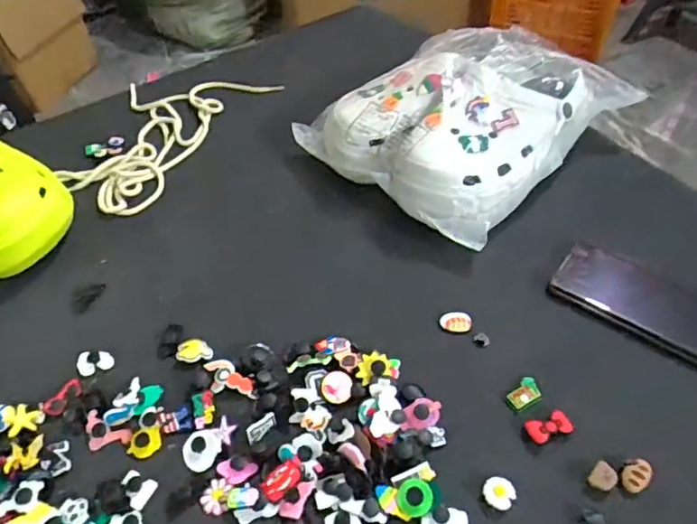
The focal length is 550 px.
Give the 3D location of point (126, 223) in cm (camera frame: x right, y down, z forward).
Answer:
(-23.6, -4.1, 58.9)

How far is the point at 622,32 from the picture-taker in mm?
2417

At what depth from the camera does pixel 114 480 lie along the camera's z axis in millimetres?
407

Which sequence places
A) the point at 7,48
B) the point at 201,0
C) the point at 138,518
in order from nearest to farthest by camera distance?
1. the point at 138,518
2. the point at 7,48
3. the point at 201,0

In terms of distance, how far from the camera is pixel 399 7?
2.076 m

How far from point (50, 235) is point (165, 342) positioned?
17.2 cm

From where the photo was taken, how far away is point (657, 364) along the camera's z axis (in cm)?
46.1

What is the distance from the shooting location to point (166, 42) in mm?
2360

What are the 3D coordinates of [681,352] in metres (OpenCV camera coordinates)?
(0.274, 0.075, 0.454)

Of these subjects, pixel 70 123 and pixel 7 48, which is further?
pixel 7 48

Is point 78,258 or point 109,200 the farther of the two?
point 109,200

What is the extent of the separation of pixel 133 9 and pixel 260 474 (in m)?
2.384

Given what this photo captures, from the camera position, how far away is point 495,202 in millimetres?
526

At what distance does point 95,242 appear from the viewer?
1.863 feet

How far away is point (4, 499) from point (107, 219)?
0.972 ft

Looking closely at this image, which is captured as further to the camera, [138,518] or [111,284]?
[111,284]

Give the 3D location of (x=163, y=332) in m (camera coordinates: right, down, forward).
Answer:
(-0.164, 0.063, 0.489)

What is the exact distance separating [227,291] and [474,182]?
0.254m

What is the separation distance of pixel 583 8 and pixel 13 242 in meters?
1.898

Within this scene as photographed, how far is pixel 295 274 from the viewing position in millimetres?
528

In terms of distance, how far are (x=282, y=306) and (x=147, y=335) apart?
0.396ft

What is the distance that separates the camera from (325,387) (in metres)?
0.438

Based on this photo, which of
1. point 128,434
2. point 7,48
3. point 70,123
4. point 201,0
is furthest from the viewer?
point 201,0
